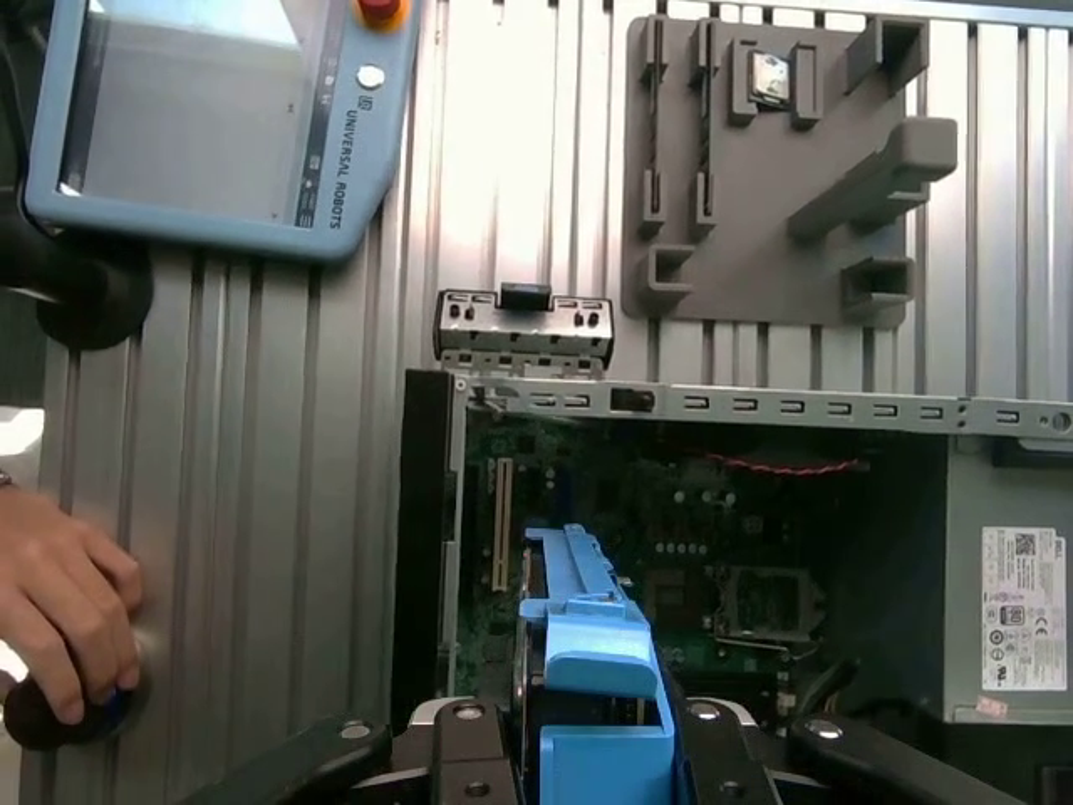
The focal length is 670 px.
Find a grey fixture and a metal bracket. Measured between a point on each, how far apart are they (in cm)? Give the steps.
Grey fixture: pixel (788, 168), depth ≈ 47.6 cm
Metal bracket: pixel (523, 327), depth ≈ 33.2 cm
Gap across the image ≈ 23.1 cm
Depth gap = 47.6 - 33.2 = 14.4 cm
Straight-line distance = √(gap across the image² + depth gap²) = √(23.1² + 14.4²) = 27.2 cm
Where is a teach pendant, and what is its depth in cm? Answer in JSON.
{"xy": [202, 118], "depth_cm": 43.0}
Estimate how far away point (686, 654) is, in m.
0.444
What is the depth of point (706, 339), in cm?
47.8
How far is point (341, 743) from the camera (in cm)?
9.9
